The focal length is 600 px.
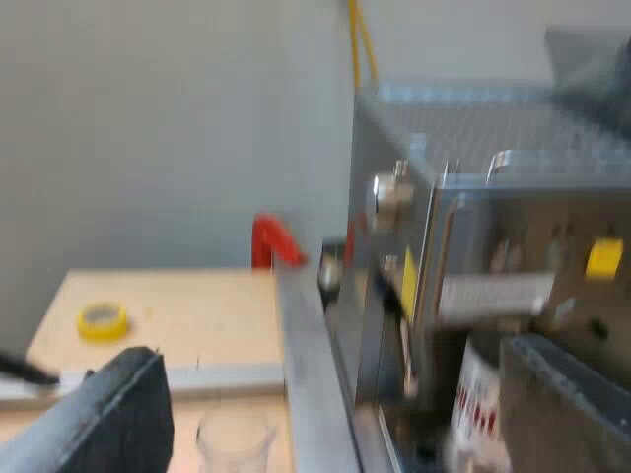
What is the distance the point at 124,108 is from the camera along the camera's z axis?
0.870 m

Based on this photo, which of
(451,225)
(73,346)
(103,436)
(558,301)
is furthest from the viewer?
(73,346)

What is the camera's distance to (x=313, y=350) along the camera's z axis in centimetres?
61.6

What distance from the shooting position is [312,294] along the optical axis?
711mm

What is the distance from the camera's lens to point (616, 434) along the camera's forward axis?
0.079m

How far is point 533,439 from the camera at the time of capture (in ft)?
0.349

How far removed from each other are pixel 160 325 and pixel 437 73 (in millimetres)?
567

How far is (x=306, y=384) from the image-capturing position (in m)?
0.569

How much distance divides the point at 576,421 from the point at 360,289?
42.2cm

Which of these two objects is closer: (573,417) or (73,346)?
(573,417)

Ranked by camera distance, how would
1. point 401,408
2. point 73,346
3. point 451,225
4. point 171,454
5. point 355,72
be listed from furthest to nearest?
1. point 355,72
2. point 73,346
3. point 401,408
4. point 451,225
5. point 171,454

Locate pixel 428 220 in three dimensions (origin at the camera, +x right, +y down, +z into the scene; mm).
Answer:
(58, -17, 333)

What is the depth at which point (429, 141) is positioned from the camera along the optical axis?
392mm

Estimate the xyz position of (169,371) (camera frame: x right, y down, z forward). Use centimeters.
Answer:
(-15.8, 12.2, 61.3)

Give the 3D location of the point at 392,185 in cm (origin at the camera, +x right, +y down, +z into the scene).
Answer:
(4.5, -4.3, 39.0)

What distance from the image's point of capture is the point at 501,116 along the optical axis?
0.456 meters

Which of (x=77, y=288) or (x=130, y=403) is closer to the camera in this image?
(x=130, y=403)

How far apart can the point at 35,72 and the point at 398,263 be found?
2.232 feet

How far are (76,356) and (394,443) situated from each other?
368 millimetres

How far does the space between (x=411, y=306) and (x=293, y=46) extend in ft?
2.022

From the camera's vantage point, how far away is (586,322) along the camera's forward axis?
38.2cm

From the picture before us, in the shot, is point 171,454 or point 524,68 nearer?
point 171,454

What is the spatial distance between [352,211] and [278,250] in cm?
25.4
